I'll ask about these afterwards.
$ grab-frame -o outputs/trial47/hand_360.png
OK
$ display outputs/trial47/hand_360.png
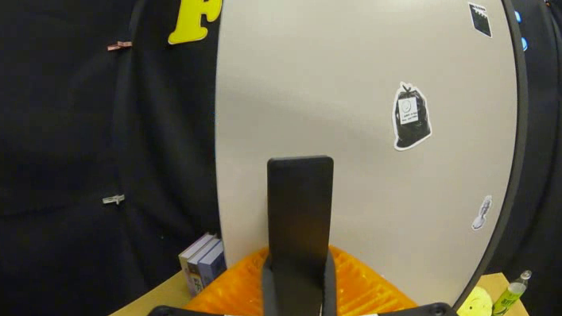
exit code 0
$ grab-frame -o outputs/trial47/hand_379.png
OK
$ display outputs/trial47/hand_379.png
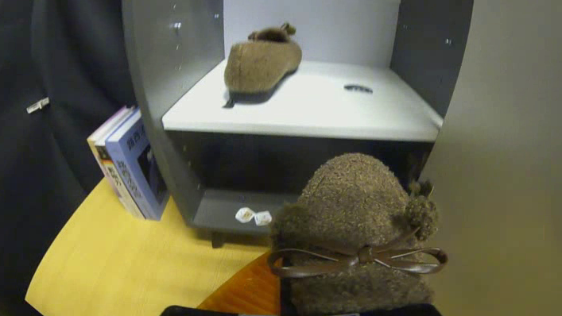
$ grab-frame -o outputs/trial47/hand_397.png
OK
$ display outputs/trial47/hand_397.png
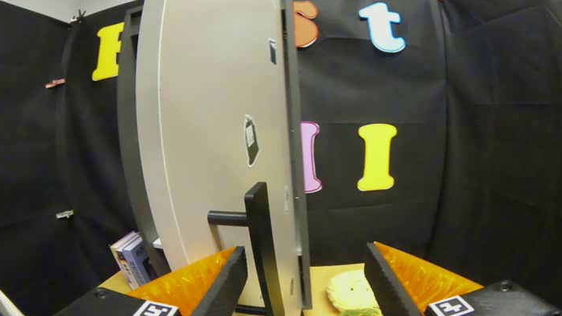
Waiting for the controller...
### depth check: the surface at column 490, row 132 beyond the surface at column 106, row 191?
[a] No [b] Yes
[a] No

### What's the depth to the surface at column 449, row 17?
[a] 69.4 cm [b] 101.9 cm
[a] 69.4 cm

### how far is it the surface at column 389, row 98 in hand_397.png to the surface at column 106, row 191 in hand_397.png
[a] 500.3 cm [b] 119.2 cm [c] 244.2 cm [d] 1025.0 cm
[b] 119.2 cm

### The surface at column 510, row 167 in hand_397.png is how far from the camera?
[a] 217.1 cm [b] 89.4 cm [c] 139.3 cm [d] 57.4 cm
[d] 57.4 cm

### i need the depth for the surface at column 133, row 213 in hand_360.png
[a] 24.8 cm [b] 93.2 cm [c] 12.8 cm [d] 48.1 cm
[b] 93.2 cm

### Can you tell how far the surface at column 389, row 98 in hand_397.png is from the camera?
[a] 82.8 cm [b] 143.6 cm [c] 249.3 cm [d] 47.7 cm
[a] 82.8 cm

